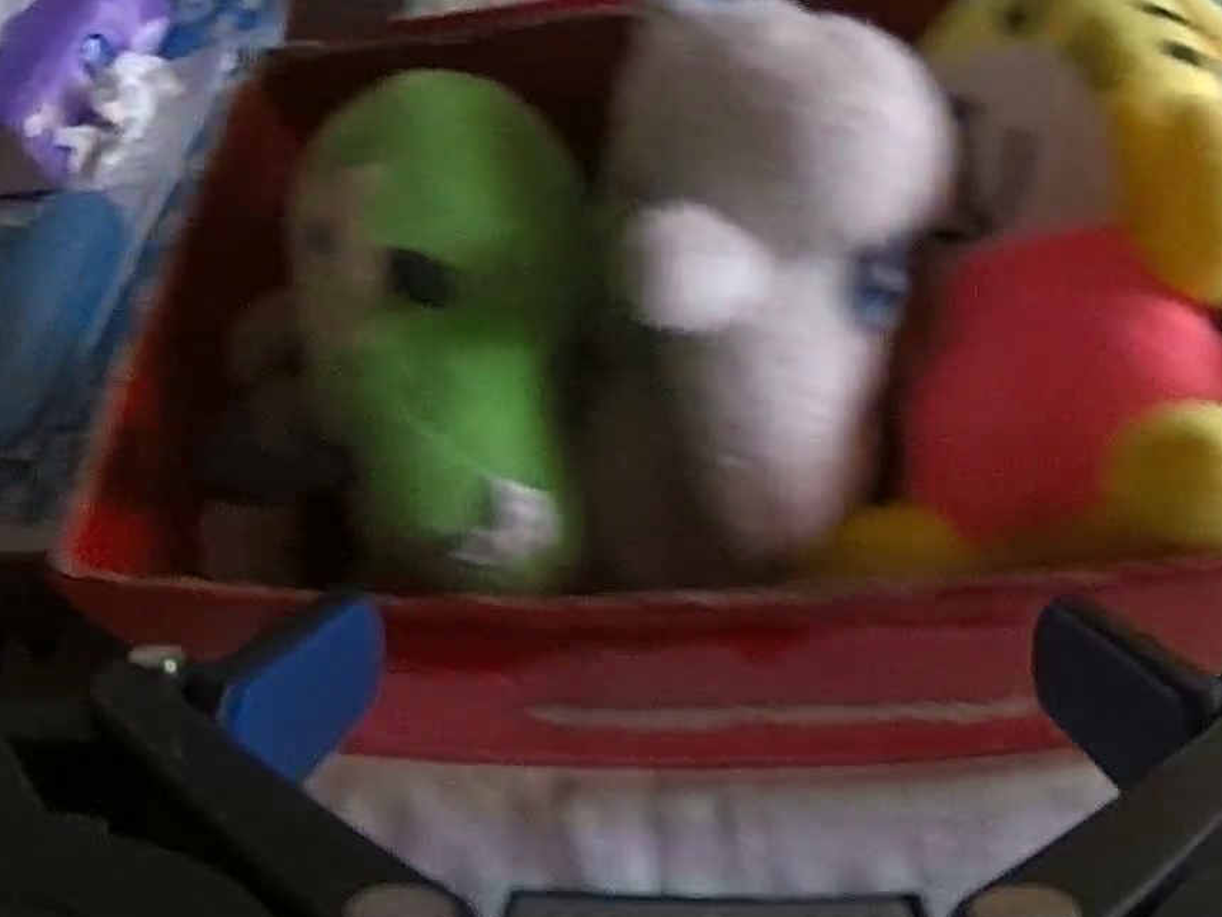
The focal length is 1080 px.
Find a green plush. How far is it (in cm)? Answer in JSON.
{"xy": [434, 203], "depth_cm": 23.1}
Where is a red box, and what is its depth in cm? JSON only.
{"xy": [751, 674], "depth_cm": 22.4}
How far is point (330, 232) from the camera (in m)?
0.24
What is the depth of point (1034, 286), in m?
0.23
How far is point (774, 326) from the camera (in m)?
0.22
